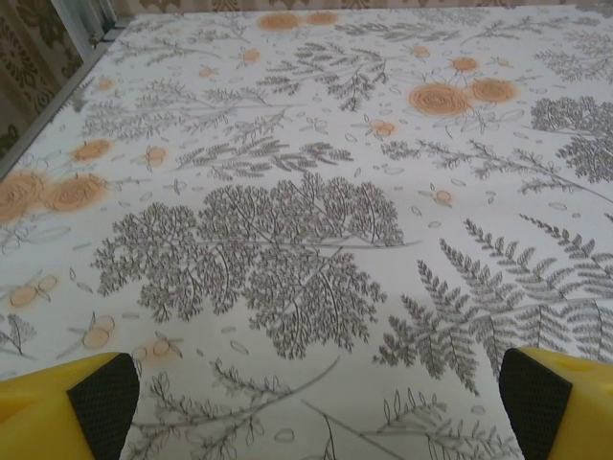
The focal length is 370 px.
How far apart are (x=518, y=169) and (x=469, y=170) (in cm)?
2.8

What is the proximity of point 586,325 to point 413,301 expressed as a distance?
72 millimetres

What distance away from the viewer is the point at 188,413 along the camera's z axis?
14.2 centimetres

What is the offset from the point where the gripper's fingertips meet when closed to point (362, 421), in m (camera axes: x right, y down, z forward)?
(0.018, 0.036, 0.044)

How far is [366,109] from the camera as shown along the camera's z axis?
0.849 feet

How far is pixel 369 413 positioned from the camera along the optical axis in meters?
0.139

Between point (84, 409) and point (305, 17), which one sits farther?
point (305, 17)

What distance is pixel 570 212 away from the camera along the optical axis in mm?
194

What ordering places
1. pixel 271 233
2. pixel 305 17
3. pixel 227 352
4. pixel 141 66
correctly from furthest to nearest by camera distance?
1. pixel 305 17
2. pixel 141 66
3. pixel 271 233
4. pixel 227 352

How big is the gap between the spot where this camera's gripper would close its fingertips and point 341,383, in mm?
60

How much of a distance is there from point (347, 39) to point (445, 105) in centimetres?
12.0

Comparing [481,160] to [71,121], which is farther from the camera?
[71,121]

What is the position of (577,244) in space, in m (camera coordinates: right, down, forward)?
(0.131, 0.007, 0.181)

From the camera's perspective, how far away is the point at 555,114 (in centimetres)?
24.6

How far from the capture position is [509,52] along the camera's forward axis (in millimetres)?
298

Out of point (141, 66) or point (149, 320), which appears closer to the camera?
point (149, 320)

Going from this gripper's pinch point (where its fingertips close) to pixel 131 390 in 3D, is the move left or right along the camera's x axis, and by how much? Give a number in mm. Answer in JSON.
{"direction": "left", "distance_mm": 46}

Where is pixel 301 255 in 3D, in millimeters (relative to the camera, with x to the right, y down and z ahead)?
(-4, 12, 185)

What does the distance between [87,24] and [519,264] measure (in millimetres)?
460

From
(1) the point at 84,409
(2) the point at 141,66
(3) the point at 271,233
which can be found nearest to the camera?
(1) the point at 84,409

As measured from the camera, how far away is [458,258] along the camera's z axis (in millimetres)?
180

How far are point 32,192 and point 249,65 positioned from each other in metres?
0.182

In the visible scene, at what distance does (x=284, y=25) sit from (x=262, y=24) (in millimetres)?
22

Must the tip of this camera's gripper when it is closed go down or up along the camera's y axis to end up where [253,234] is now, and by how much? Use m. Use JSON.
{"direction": "up", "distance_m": 0.032}

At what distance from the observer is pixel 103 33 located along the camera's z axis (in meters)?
0.403

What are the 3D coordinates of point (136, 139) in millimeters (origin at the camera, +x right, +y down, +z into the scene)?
(-118, -62, 252)

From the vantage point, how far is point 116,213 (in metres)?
0.210
